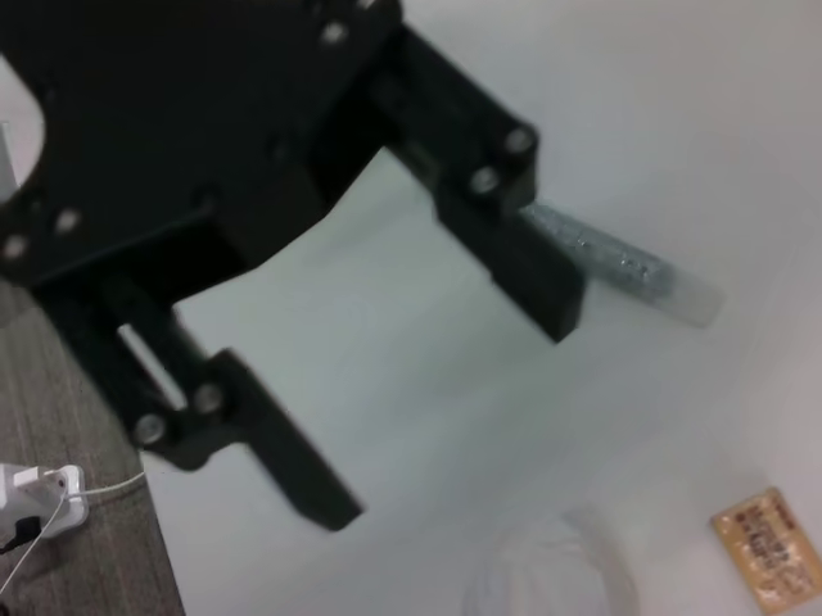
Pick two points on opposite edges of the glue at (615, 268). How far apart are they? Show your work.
Actual size: about 1.6 cm
Opposite edges: (608, 284), (628, 244)
Apparent size = sqrt((628 - 608)^2 + (284 - 244)^2) = 45 px
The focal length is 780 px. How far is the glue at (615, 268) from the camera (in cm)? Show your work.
Distance = focal length * actual size / apparent size = 780 * 1.6 / 45 = 27.7 cm
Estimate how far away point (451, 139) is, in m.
0.133
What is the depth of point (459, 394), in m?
0.291
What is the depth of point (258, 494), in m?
0.305
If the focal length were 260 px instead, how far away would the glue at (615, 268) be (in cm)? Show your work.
Distance = focal length * actual size / apparent size = 260 * 1.6 / 45 = 9.2 cm
